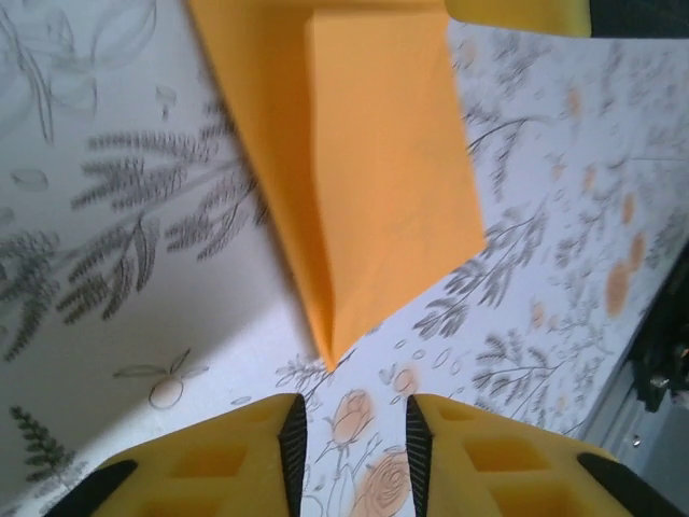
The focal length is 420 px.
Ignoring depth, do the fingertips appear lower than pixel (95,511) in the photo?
no
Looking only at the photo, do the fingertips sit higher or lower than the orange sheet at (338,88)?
lower
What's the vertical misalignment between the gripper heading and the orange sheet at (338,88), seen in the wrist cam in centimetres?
6.3 centimeters up
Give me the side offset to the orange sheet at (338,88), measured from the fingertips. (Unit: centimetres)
0.5 centimeters to the left
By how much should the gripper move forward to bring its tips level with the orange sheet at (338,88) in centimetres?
about 6.7 centimeters
